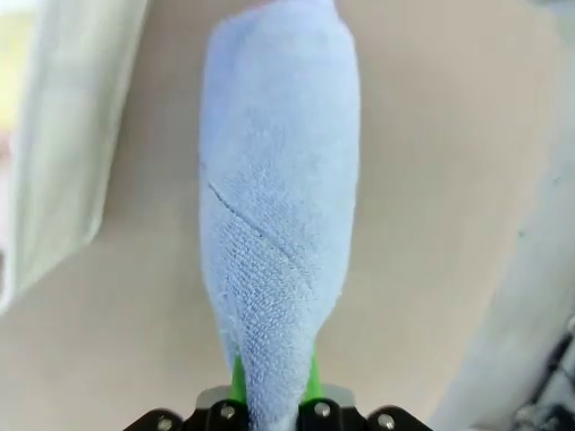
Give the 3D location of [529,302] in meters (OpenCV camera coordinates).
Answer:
(0.982, 0.336, 1.444)

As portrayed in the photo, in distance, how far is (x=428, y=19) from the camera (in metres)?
0.29

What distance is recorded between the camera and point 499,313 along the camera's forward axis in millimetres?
1443

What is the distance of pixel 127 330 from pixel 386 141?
27.8 centimetres

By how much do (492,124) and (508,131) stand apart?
1.9 cm

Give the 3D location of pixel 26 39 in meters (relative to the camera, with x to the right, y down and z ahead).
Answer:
(-0.166, -0.116, 0.210)

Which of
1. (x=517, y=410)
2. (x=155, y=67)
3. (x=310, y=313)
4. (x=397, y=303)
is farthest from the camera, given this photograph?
(x=517, y=410)

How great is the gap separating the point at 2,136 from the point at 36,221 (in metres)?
0.09

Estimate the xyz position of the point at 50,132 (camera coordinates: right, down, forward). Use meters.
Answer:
(-0.122, -0.045, 0.185)

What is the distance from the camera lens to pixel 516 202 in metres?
0.34

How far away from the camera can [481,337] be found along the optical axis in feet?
4.79

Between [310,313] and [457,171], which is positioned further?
[457,171]

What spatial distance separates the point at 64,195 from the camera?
22.4 centimetres

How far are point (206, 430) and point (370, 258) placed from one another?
0.27m

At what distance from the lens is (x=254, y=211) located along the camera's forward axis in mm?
130

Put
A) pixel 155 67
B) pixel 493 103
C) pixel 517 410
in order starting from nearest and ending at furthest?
pixel 155 67, pixel 493 103, pixel 517 410

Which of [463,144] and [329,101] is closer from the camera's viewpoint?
[329,101]

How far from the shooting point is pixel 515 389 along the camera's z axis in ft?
5.12

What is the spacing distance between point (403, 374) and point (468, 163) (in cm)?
21.6

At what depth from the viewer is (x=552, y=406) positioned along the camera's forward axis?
1.45 meters

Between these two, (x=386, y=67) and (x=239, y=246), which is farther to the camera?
(x=386, y=67)

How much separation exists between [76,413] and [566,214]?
1678 mm

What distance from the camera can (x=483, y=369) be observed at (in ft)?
4.94
